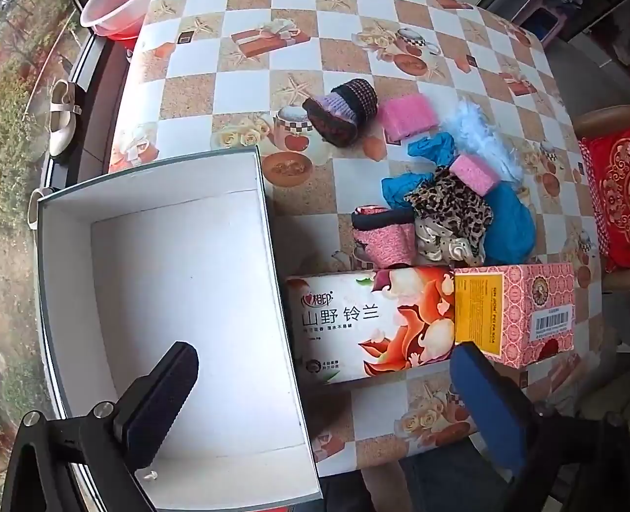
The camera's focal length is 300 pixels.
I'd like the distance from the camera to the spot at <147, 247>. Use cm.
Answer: about 27.6 cm
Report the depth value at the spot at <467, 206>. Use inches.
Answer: about 10.3 in
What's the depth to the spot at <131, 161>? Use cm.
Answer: about 28.1 cm
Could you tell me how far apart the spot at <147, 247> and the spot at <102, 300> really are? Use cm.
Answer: about 8.0 cm
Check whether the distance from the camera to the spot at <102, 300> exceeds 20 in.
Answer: no
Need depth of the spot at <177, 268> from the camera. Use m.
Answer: about 0.279 m
